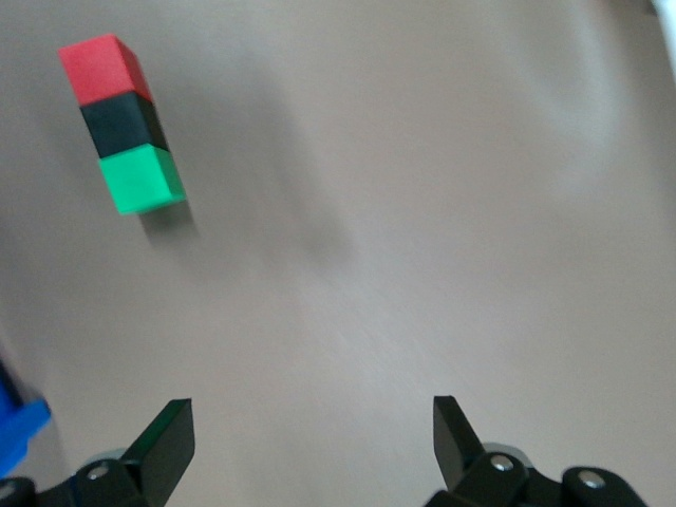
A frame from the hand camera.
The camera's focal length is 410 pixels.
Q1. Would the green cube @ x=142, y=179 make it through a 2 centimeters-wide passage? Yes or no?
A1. No

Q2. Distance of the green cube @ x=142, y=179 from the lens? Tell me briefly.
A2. The green cube @ x=142, y=179 sits 247 millimeters from the camera.

